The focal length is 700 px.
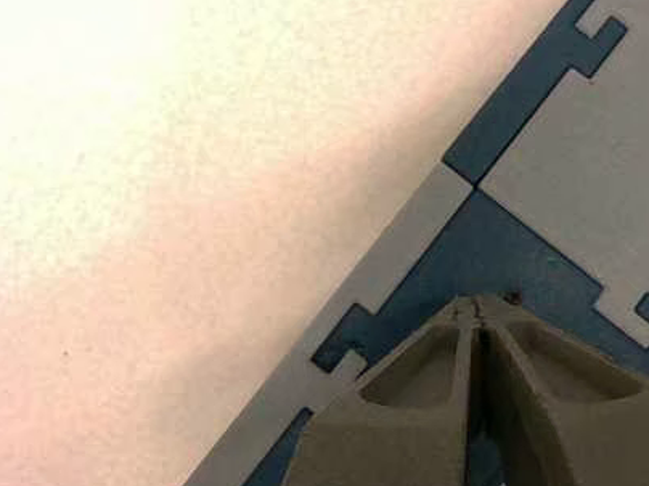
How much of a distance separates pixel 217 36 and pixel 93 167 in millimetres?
63

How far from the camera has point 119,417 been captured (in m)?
0.25

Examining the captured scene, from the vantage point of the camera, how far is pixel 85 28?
0.26 meters

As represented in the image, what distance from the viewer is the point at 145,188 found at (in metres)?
0.25

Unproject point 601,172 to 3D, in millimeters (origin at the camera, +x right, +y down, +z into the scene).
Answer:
(64, -16, 153)

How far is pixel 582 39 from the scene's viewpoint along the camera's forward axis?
15.5cm

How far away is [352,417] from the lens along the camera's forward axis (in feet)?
0.28

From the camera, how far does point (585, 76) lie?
0.508 feet

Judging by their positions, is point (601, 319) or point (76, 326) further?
point (76, 326)

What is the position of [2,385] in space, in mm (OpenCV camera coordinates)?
(-105, 47, 252)

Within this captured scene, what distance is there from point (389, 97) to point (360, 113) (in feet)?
0.04

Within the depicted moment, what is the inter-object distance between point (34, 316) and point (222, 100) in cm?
9.7

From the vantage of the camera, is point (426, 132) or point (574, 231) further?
point (426, 132)

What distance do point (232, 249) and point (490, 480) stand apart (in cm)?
12.9

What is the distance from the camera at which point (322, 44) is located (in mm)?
249

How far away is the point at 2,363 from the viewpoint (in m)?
0.25

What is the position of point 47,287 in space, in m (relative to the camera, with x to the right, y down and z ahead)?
(-0.092, 0.015, 0.253)

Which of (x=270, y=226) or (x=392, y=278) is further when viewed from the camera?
(x=270, y=226)

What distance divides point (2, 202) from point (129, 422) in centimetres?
8.7

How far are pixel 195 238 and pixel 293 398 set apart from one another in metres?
0.11

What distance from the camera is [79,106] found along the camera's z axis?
255mm
